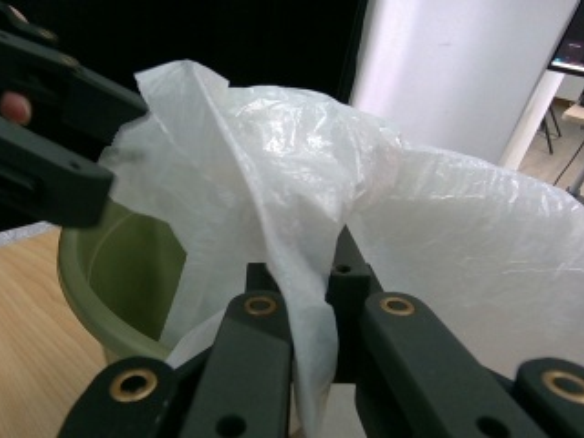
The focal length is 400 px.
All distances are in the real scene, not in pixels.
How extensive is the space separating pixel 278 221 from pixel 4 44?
148 millimetres

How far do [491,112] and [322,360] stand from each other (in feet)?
5.89

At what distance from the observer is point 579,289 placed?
16.3 cm

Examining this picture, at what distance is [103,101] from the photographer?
0.17 m

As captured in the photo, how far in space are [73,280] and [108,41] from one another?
1.16 m

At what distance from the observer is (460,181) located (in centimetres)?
16.5

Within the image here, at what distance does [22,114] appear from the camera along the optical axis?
16.6 centimetres

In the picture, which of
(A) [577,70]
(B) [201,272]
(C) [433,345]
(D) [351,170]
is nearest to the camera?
(C) [433,345]

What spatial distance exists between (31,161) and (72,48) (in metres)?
1.15

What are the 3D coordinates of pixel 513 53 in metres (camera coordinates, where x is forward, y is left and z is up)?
(1.520, -0.824, 0.617)

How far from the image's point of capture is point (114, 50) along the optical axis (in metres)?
1.13

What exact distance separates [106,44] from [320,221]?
1.26 m

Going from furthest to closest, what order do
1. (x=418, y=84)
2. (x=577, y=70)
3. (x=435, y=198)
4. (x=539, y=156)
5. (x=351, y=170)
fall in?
(x=539, y=156) → (x=418, y=84) → (x=577, y=70) → (x=435, y=198) → (x=351, y=170)

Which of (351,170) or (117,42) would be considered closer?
(351,170)

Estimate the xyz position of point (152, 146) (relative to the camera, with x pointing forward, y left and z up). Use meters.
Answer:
(0.158, 0.057, 0.029)

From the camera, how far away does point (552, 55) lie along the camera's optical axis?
1.48 m

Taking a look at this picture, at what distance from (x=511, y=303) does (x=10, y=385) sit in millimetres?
375

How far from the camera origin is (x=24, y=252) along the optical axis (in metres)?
0.46

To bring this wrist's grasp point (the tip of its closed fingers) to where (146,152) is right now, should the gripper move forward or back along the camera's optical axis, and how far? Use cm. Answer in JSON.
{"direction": "forward", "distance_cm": 4.7}

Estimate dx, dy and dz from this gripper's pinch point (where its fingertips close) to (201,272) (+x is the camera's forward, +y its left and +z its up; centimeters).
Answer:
(2.2, 3.3, -1.2)

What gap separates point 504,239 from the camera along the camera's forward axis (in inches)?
6.40

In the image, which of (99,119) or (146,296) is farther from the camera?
(146,296)

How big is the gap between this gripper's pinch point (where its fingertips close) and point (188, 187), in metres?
0.05

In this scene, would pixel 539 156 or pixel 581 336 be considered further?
pixel 539 156

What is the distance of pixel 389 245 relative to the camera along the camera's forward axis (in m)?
0.16

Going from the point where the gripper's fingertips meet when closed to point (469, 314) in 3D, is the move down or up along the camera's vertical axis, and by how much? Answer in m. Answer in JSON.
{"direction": "down", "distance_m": 0.032}

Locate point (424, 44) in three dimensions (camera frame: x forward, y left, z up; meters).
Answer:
(1.656, -0.540, 0.716)
